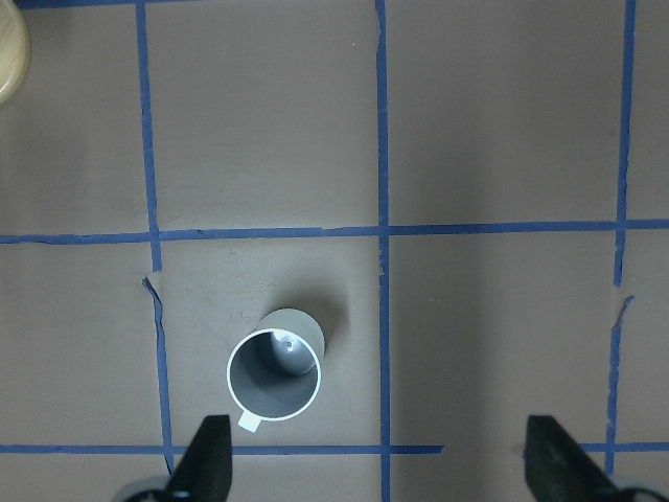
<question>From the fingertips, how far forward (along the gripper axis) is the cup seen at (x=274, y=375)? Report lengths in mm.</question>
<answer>approximately 338 mm</answer>
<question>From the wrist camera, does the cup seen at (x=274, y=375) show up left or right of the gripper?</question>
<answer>left</answer>
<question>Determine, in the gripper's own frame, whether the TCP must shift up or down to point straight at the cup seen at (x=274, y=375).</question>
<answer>down</answer>
